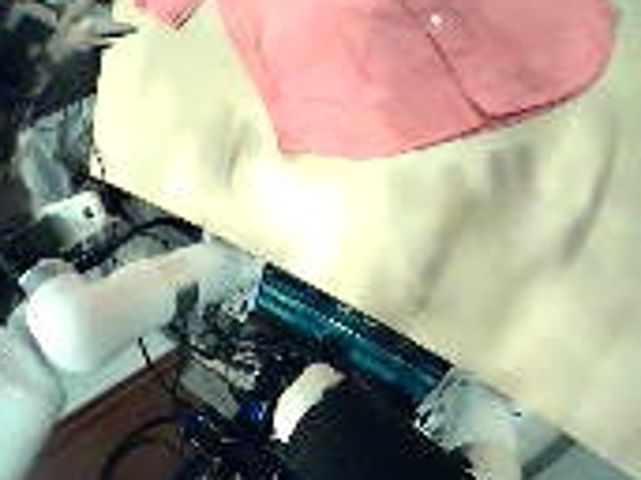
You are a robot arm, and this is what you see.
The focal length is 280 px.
Prompt: What's the z-distance of the spot at pixel <110, 166> from the camera?
[a] 107 centimeters [b] 51 centimeters [c] 24 centimeters [d] 223 centimeters
Response: [b]

Prompt: The spot at pixel <365, 159>: less than 25 centimeters from camera?
[a] Yes [b] No
Response: [b]

Prompt: Give the 3D distance separating the spot at pixel <54, 95> and the spot at pixel <365, 159>.
[a] 463 centimeters [b] 300 centimeters [c] 126 centimeters [d] 195 centimeters
Response: [d]

Prompt: How far apart, point to point, are the spot at pixel <500, 185> and the spot at pixel <526, 373>?
[a] 13 centimeters [b] 22 centimeters
Response: [b]

Prompt: Which sits in front relative to the camera, the spot at pixel <500, 185> or the spot at pixel <54, 95>?
[a] the spot at pixel <54, 95> [b] the spot at pixel <500, 185>
Response: [b]

Prompt: How far does the camera sit from the spot at pixel <342, 275>?
[a] 36 centimeters [b] 22 centimeters
Response: [a]

Prompt: Depth reading at the spot at pixel <313, 148>?
[a] 34 centimeters [b] 72 centimeters [c] 152 centimeters [d] 320 centimeters
Response: [a]

Prompt: Is the separation between the spot at pixel <526, 373> and the camera under 60 centimeters?
[a] Yes [b] No
Response: [a]

